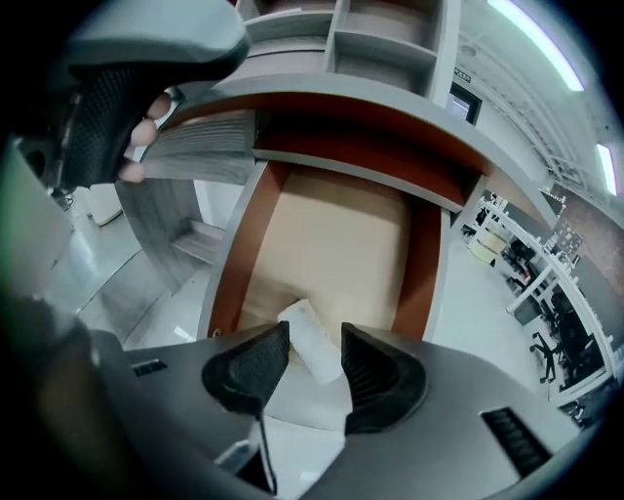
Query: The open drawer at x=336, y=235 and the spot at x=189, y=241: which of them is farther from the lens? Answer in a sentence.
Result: Of the pair the open drawer at x=336, y=235 and the spot at x=189, y=241, the one farther out is the spot at x=189, y=241.
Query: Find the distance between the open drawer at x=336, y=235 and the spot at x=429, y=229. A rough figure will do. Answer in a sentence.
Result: The open drawer at x=336, y=235 and the spot at x=429, y=229 sit about 10 cm from each other.
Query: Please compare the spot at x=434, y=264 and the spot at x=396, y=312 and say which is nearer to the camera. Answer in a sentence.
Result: Comparing the spot at x=434, y=264 and the spot at x=396, y=312, the smaller distance from the camera belongs to the spot at x=434, y=264.
